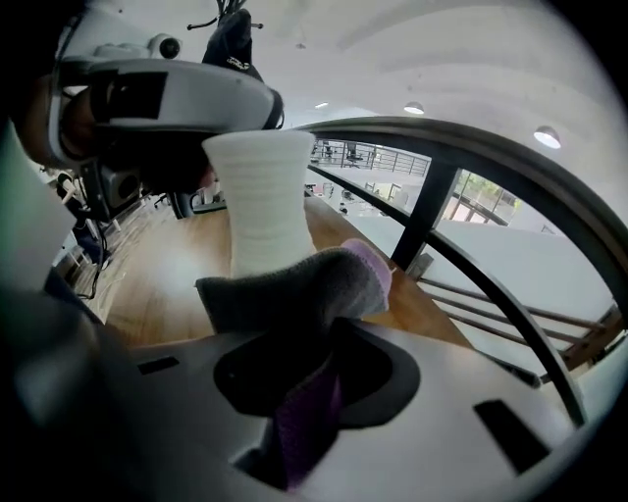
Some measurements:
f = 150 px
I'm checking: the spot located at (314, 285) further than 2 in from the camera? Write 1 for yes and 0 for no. 1
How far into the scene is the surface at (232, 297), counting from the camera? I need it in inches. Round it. 3
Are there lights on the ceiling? Yes, there are.
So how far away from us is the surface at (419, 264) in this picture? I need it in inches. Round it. 67
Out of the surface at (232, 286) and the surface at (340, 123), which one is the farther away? surface at (340, 123)
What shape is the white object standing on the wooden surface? It is a round, upright shape that narrows in the middle and flares out toward the top.
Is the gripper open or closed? It looks closed.
